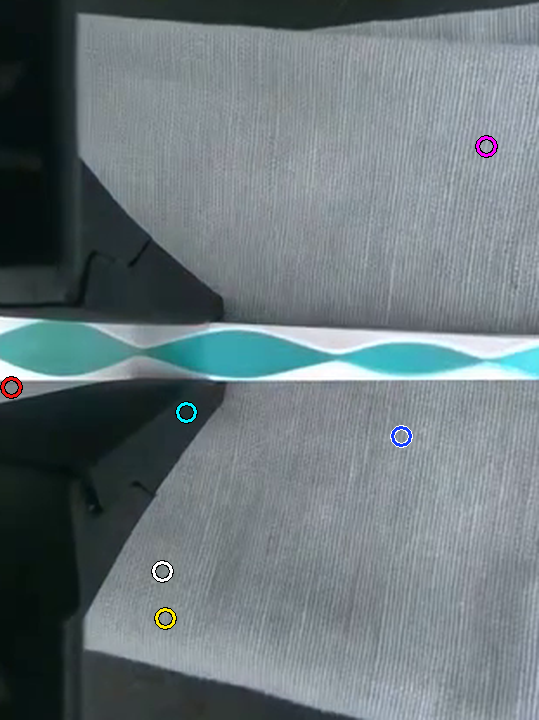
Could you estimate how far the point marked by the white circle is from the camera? The depth is 10.9cm.
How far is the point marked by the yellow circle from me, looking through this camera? Maybe 10.9cm.
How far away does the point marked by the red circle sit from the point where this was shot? It's 10.9cm away.
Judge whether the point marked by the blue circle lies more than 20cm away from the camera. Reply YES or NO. NO
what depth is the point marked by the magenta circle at 9.1cm, roughly.
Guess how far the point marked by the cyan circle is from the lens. I'd estimate 8.9cm.
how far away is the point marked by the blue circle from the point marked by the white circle Close to 5.1cm.
